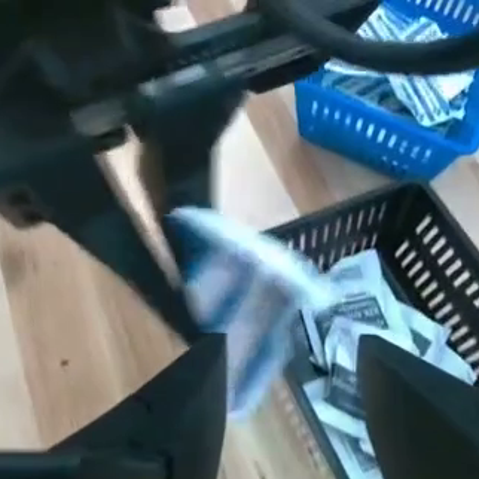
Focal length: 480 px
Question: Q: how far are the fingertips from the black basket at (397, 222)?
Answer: 0.174 m.

